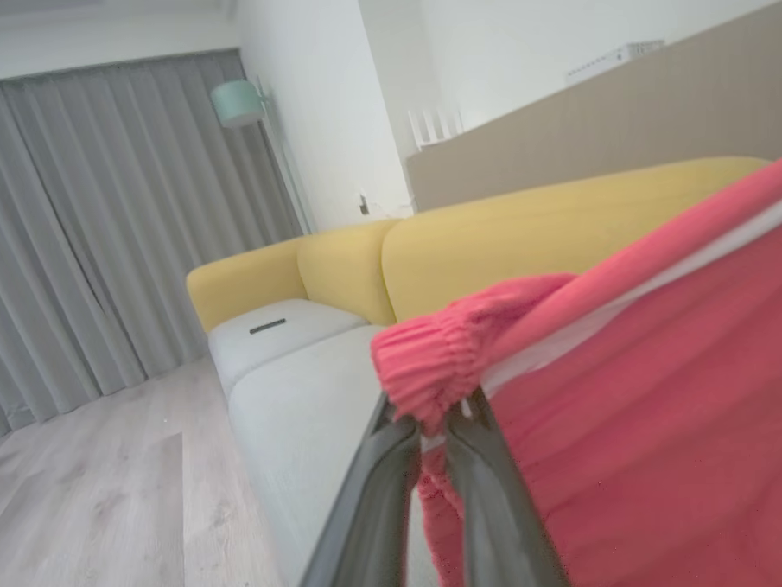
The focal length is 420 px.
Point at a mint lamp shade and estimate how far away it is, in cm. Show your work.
Location: (237, 101)
Opposite edges: (214, 110), (264, 96)
Apparent size = sqrt((264 - 214)^2 + (110 - 96)^2) = 52 px
Physical size ≈ 32.1 cm
Distance from the camera = focal length * physical size / apparent size = 420 * 32.1 / 52 = 259.3 cm
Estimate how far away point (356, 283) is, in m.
1.715
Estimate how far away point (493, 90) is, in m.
1.523
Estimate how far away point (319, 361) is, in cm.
119.1
